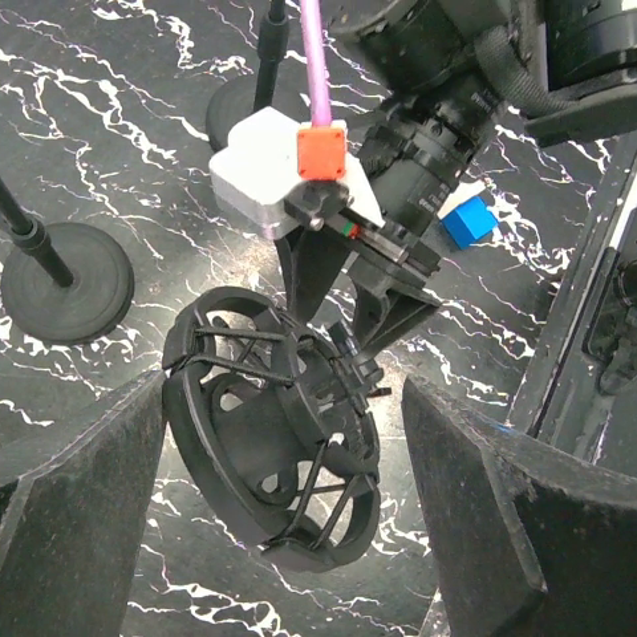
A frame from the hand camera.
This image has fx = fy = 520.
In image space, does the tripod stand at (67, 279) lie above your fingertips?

yes

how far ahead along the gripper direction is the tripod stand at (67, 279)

23.6 centimeters

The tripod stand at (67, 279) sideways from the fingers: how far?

19.4 centimeters left

